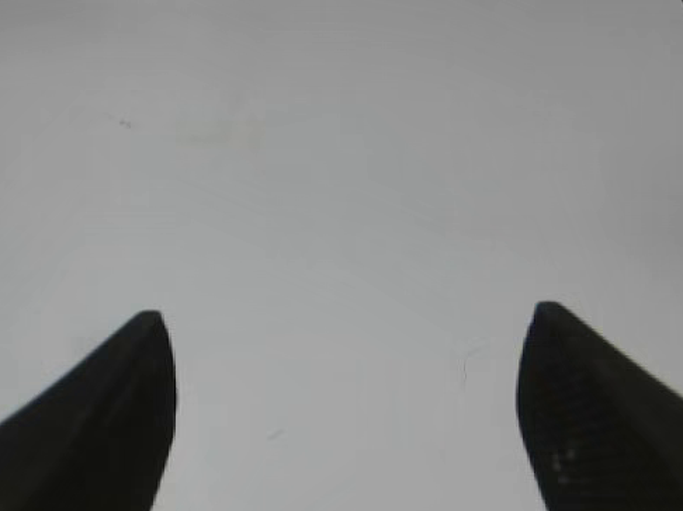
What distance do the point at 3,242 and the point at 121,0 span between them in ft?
0.730

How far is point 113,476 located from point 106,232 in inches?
12.33

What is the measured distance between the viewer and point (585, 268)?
15.04 inches

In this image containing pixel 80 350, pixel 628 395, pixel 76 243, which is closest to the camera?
pixel 628 395

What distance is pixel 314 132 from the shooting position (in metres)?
0.437

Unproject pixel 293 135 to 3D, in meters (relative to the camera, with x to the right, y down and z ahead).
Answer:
(-0.031, -0.076, 0.435)

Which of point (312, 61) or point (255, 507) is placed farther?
point (312, 61)

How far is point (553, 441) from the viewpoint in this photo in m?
0.109

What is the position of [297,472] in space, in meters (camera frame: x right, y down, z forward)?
(-0.020, 0.097, 0.314)

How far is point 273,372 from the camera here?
0.341 m

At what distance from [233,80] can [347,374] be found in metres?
0.227

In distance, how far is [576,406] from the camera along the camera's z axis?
0.099 meters

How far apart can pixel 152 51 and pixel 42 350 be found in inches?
9.06

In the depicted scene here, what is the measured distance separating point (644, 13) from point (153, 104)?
0.373 meters

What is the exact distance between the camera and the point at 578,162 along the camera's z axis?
42.9cm

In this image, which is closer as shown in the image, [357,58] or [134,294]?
[134,294]

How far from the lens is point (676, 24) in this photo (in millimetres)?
514

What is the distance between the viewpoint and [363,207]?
403 mm

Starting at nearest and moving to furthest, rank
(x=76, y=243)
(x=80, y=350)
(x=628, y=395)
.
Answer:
(x=628, y=395), (x=80, y=350), (x=76, y=243)

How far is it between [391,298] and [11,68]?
302mm

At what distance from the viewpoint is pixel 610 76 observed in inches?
18.77

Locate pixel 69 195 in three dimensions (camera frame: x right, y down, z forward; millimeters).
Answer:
(-156, -35, 402)
